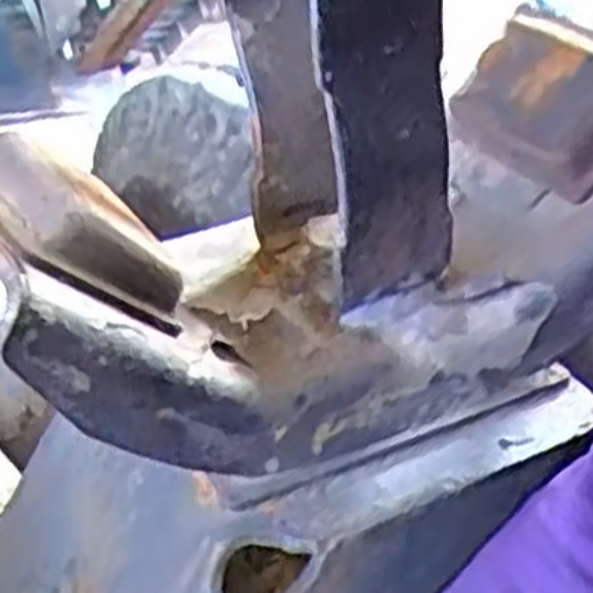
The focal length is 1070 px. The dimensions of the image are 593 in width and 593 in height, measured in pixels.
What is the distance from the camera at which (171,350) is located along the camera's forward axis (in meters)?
0.249

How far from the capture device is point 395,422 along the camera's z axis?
0.287m

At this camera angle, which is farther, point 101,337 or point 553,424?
point 553,424

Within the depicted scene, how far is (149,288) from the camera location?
248mm

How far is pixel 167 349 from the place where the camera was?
24.8cm

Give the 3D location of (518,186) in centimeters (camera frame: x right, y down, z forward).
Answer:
(6.8, -3.4, 32.8)

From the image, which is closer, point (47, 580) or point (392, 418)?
point (392, 418)

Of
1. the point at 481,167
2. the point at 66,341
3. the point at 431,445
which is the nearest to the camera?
the point at 66,341

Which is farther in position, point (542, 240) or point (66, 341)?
point (542, 240)

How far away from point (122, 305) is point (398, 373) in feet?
0.257

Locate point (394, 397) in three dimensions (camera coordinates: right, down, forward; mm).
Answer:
(26, 27, 283)

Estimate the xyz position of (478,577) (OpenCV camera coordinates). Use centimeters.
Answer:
(5.3, 8.2, 31.0)

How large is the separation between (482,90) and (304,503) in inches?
5.54

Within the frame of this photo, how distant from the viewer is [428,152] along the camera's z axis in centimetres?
27.7

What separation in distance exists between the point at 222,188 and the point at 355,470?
48.1cm

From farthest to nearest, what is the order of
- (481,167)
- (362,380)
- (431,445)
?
(481,167) > (431,445) > (362,380)

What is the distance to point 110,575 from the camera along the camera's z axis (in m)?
0.306

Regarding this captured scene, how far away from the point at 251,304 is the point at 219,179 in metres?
0.468

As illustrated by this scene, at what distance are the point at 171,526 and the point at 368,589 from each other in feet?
0.193

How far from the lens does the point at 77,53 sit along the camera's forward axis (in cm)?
119.7

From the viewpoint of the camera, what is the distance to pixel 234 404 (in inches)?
10.16

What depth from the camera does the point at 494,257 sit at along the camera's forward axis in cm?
31.7

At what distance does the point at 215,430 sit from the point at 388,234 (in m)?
0.069
